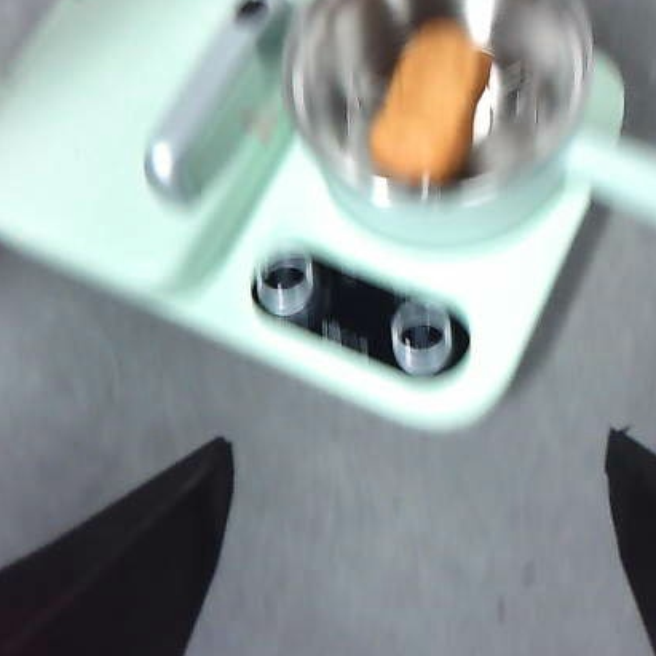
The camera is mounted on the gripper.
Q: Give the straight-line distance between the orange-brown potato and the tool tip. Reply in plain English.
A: 25.5 cm from the fingertips.
